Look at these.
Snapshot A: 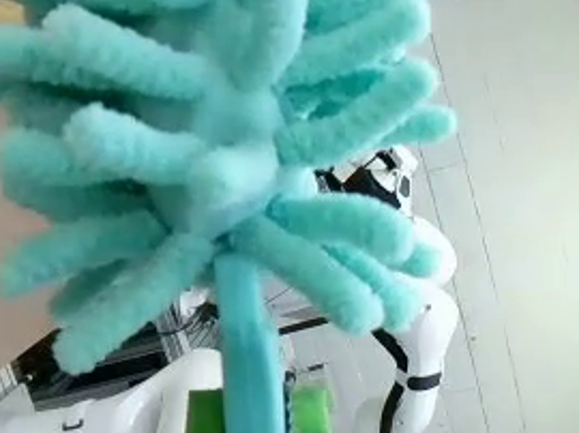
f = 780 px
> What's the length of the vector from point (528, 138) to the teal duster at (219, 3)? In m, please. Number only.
3.70
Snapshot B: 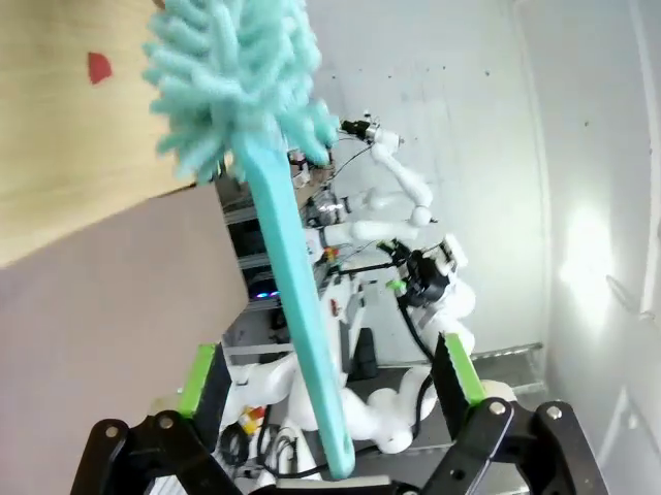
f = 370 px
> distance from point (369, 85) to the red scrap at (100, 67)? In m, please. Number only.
3.21
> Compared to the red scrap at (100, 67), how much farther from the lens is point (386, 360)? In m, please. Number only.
3.56
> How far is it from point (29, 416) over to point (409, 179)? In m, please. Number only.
1.76
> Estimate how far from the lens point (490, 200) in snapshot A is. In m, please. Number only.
3.69
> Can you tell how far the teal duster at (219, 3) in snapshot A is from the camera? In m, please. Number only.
0.11
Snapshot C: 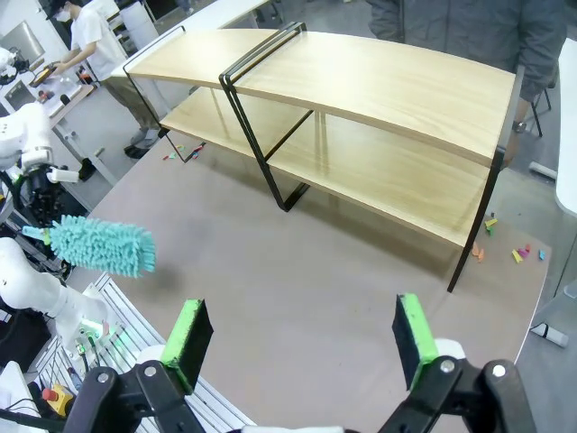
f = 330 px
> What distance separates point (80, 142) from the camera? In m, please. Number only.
1.83
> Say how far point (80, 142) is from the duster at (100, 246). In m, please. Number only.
1.72
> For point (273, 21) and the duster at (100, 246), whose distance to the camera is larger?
point (273, 21)
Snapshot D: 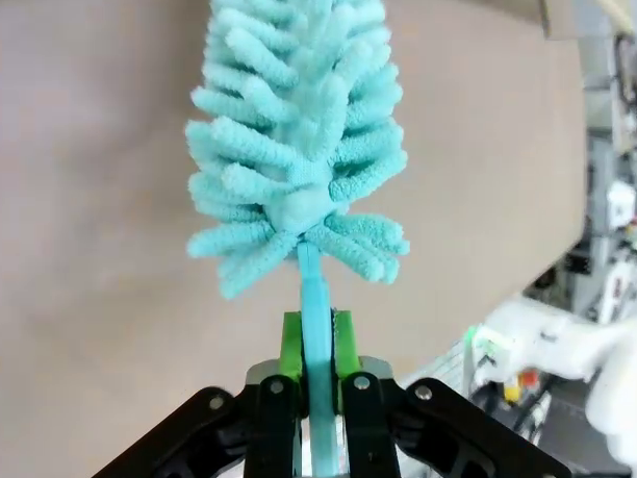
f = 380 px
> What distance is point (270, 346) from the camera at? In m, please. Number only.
0.30
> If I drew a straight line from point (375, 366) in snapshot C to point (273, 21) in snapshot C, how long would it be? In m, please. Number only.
3.59
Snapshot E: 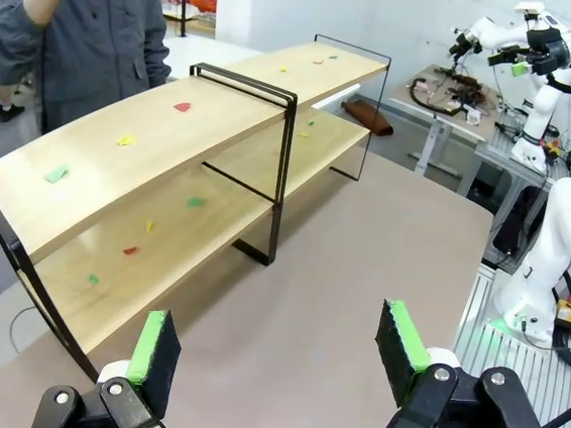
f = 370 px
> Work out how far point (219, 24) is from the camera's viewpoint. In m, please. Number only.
2.30
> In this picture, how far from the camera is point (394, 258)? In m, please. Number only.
0.80
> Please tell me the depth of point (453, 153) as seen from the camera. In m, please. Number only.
3.11
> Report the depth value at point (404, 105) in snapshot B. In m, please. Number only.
3.08
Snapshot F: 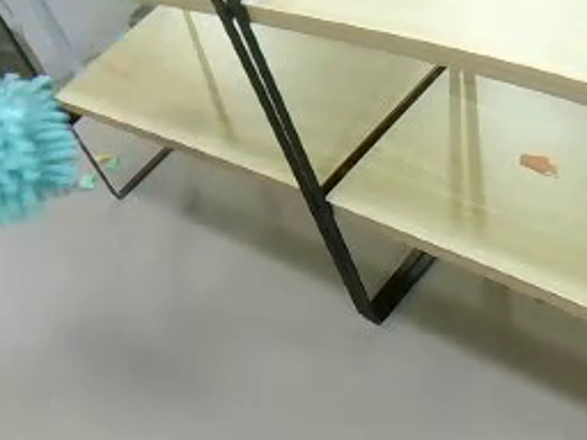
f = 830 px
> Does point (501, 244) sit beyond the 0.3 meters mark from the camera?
Yes.
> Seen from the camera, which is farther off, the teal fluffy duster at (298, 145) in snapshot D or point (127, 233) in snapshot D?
point (127, 233) in snapshot D
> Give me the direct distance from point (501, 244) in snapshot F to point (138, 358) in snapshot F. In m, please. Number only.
0.41
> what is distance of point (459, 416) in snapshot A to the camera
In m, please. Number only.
3.91
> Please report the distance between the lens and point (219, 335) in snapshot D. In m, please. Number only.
0.27
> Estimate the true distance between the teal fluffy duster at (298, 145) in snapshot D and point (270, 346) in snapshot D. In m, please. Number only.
0.21
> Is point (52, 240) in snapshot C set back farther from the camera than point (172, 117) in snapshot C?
No.
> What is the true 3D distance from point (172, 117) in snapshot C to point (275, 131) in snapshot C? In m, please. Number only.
0.34
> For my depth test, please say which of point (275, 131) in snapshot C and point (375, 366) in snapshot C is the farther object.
point (275, 131) in snapshot C
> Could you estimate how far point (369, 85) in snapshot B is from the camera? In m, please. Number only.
3.07
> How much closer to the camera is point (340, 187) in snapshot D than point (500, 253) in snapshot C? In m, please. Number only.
0.41
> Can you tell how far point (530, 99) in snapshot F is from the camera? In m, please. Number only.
0.64
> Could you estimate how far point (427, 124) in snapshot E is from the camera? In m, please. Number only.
3.45
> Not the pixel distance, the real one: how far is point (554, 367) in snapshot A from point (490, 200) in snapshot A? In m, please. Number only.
0.95
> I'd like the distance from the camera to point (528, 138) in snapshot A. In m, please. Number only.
3.61
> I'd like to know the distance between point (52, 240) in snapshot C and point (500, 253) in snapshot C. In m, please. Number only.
0.96
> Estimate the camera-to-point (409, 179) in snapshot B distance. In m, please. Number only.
1.81
